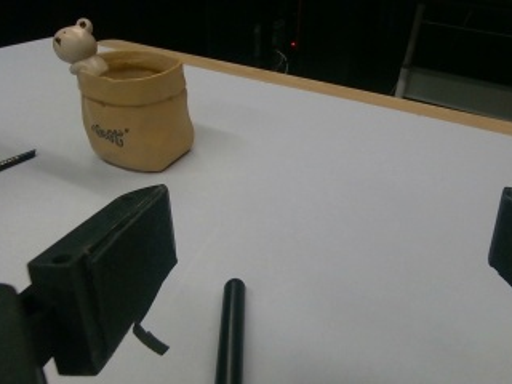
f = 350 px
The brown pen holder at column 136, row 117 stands 76 millimeters high.
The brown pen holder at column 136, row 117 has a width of 76 millimeters.
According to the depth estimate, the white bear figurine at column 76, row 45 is 236 millimeters from the camera.
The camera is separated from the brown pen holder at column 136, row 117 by 251 millimeters.
